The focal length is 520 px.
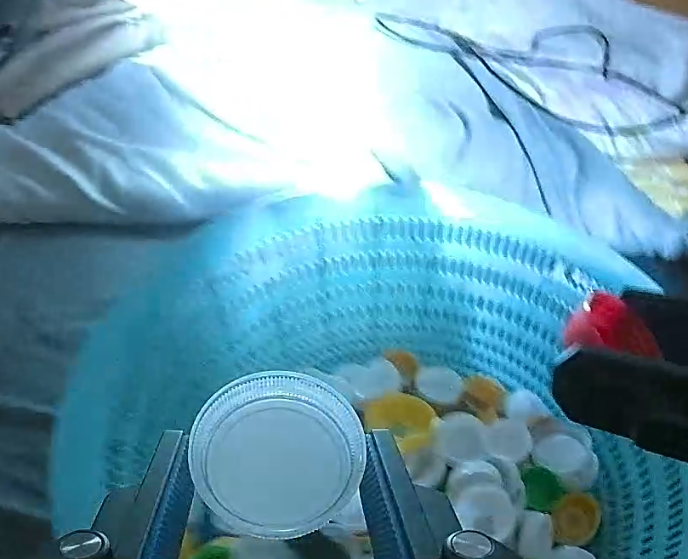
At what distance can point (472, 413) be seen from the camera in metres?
0.33

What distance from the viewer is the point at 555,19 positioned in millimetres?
769

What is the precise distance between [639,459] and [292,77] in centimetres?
51.6

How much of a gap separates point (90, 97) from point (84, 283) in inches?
12.42

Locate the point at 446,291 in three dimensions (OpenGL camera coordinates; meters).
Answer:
(0.075, -0.008, -0.379)

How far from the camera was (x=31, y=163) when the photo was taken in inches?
20.23

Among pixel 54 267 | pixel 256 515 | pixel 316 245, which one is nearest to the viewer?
pixel 256 515

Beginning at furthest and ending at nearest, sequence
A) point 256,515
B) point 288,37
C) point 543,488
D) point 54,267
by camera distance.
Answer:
point 288,37 → point 54,267 → point 543,488 → point 256,515

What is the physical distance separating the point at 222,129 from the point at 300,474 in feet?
1.64

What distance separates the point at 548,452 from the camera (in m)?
0.30

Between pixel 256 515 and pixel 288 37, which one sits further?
pixel 288 37

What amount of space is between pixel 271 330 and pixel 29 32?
73.6cm

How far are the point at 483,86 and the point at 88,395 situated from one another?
0.52m

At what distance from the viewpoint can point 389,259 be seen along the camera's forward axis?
1.219ft

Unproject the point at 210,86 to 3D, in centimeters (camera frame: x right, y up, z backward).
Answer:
(-15.4, 23.5, -58.5)

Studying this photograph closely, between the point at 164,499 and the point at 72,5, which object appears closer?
the point at 164,499

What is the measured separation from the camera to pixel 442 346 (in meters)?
0.39

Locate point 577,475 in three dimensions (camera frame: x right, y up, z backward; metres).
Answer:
(0.150, -0.117, -0.288)

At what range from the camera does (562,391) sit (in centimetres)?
10.8

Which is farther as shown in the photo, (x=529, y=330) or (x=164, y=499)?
(x=529, y=330)

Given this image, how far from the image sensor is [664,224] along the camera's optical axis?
477 millimetres

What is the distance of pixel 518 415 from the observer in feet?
1.08

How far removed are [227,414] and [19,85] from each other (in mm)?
720
